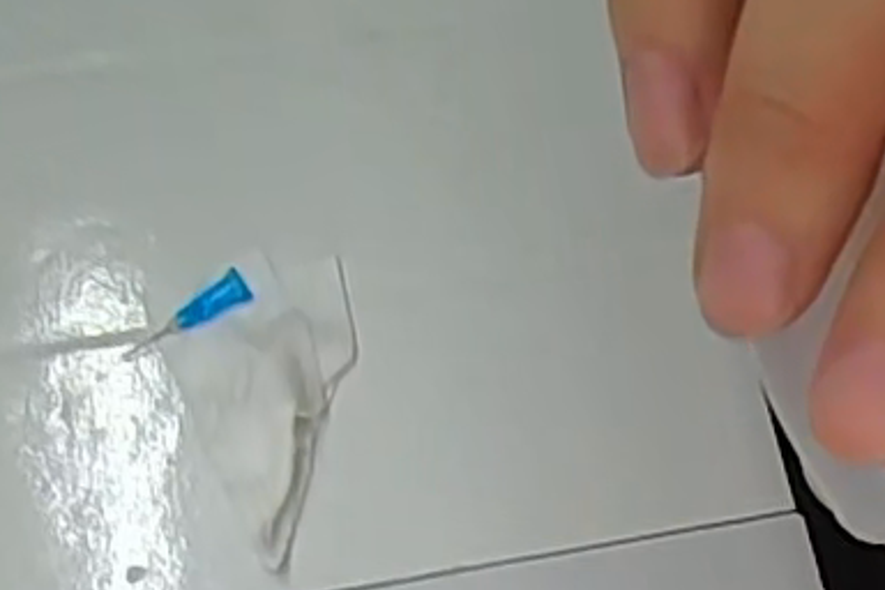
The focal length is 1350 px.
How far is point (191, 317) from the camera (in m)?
0.286
